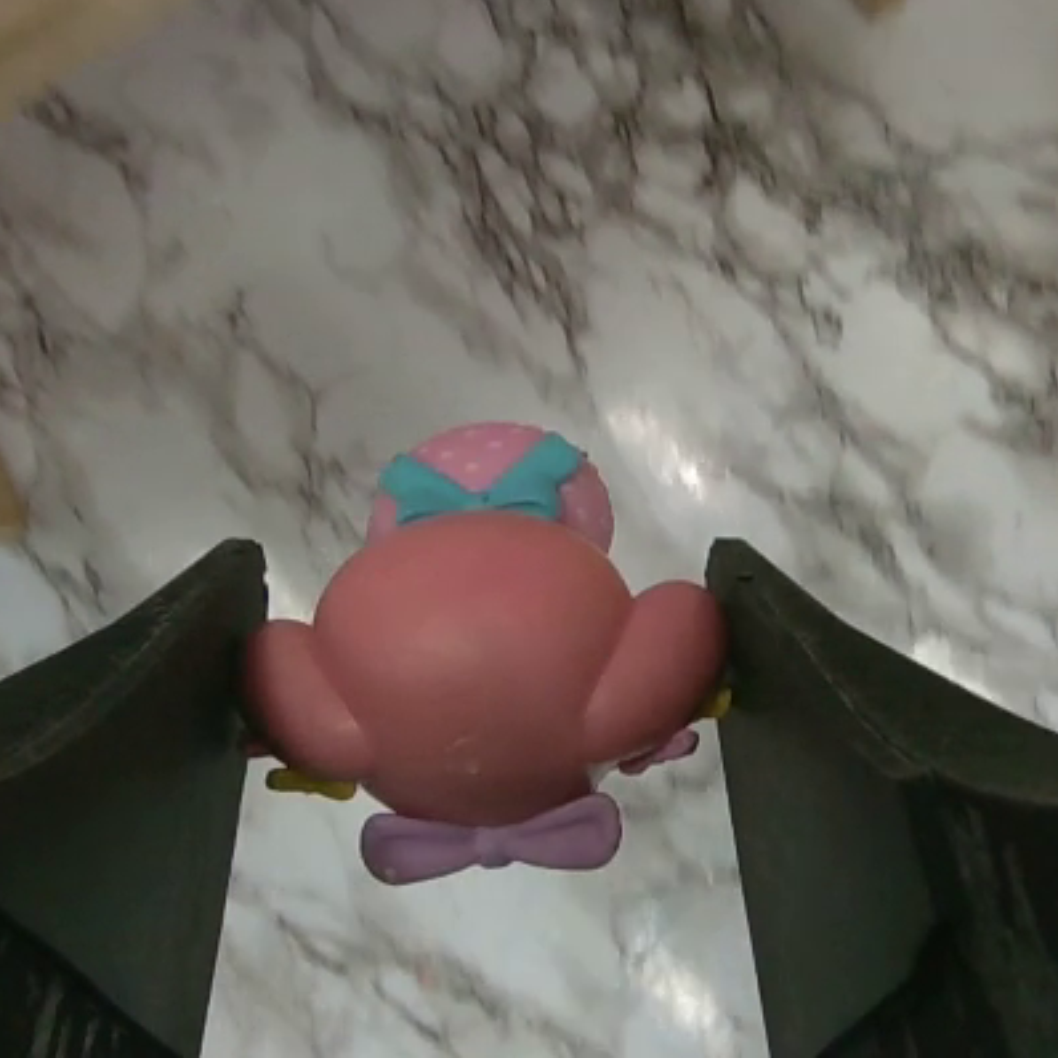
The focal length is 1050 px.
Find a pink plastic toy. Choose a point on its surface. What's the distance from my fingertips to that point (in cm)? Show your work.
Where the fingertips would meet: pixel (487, 564), depth ≈ 14.9 cm
Pink plastic toy: pixel (479, 665), depth ≈ 11.3 cm
Forward = object depth - fingertip depth = 11.3 - 14.9 = -3.6 cm
Right of the fingertips ≈ 0.1 cm
Down from the fingertips ≈ 0.6 cm
Total distance = √(forward² + right² + down²) = √((-3.6)² + 0.1² + 0.6²) = 3.7 cm
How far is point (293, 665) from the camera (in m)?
0.120
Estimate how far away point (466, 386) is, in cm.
38.6
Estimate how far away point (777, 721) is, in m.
0.105
